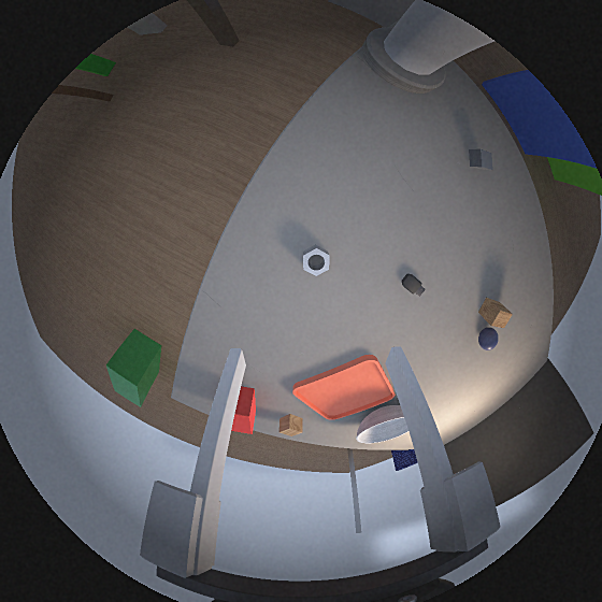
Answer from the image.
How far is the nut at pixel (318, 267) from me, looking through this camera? Close to 20.6 cm.
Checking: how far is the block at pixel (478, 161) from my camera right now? Around 12.1 cm.
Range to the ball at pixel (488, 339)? 24.0 cm or so.
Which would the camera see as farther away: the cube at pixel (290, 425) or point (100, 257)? Point (100, 257) is the farther one.
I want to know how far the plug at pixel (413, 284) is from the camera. I'd say 21.4 cm.
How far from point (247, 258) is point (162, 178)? Best guess: 108.9 cm.
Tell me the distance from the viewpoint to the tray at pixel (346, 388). Estimated at 32.6 cm.
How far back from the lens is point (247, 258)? Approximately 20.7 cm.
